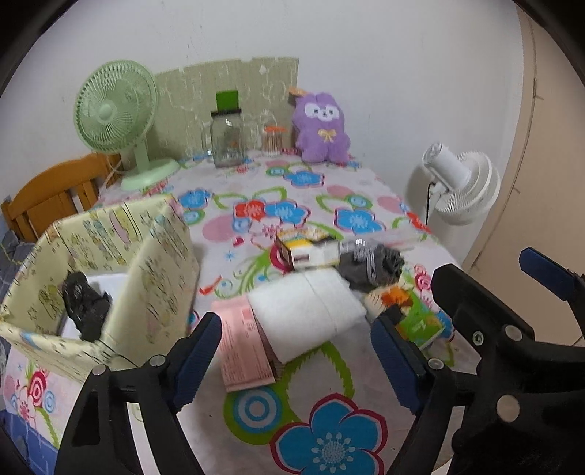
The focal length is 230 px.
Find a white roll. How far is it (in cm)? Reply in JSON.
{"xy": [303, 309], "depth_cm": 18.6}
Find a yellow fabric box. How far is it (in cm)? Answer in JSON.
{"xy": [161, 262], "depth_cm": 14.3}
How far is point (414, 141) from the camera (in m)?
0.643
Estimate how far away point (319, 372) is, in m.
0.165
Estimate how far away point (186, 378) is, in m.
0.069
